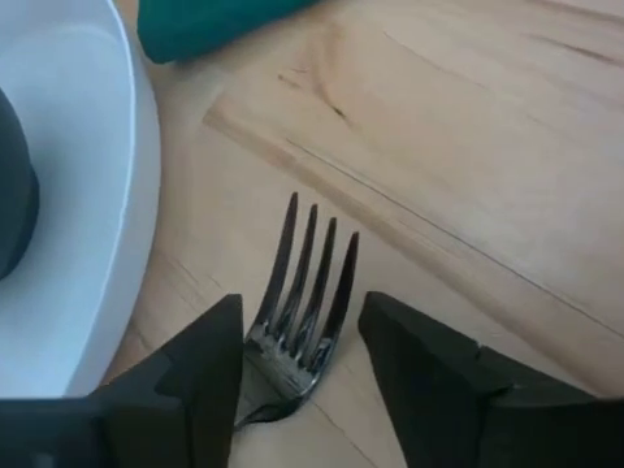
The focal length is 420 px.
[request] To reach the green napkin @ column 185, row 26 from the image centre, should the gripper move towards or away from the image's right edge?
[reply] away from
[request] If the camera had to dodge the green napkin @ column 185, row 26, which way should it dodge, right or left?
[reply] right
